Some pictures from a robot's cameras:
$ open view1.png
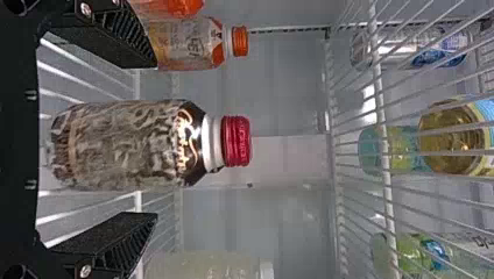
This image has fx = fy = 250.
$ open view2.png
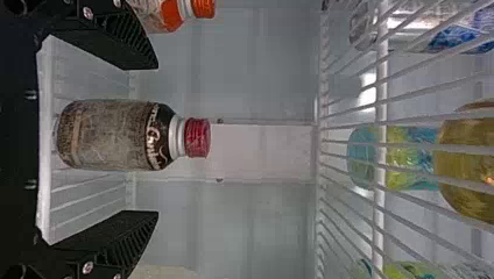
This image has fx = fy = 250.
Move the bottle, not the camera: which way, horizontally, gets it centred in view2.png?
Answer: Right
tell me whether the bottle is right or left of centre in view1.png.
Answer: Left
